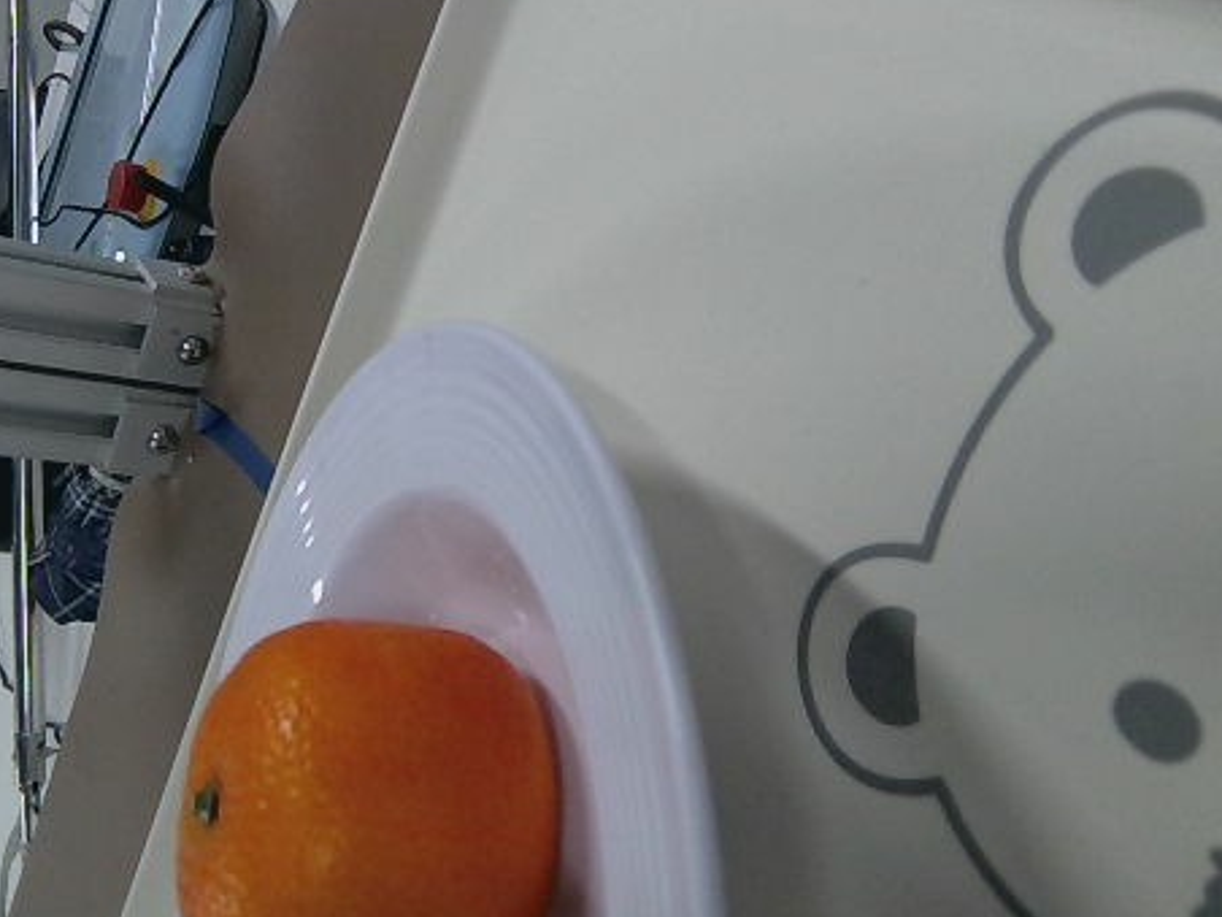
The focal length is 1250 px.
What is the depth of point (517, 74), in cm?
28.5
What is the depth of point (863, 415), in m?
0.193
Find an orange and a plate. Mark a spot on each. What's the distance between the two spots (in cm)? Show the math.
Orange: pixel (369, 829), depth ≈ 17.0 cm
Plate: pixel (452, 496), depth ≈ 21.8 cm
Gap in the image plane ≈ 4.2 cm
Depth gap = 21.8 − 17.0 = 4.8 cm
Distance = √(gap in the image plane² + depth gap²) = √(4.2² + 4.8²) = 6.4 cm
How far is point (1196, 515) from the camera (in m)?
0.151
